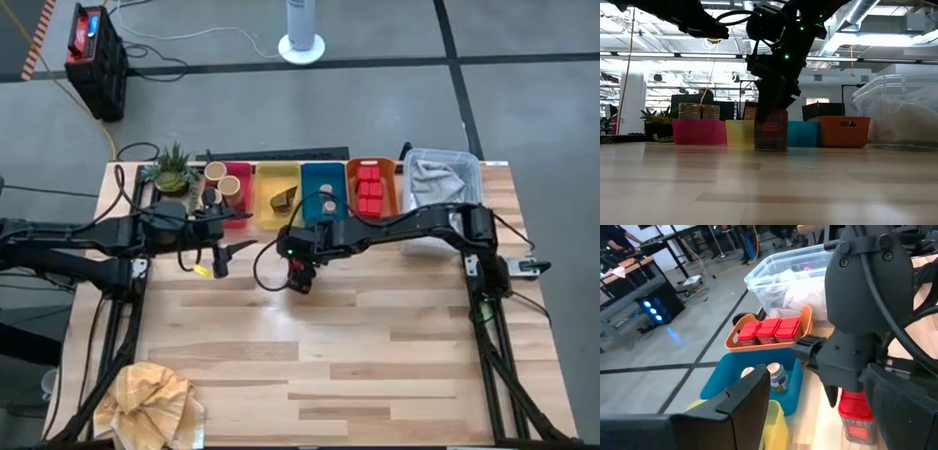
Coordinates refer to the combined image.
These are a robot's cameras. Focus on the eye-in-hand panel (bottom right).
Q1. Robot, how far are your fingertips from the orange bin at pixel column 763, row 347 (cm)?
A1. approximately 35.9 cm

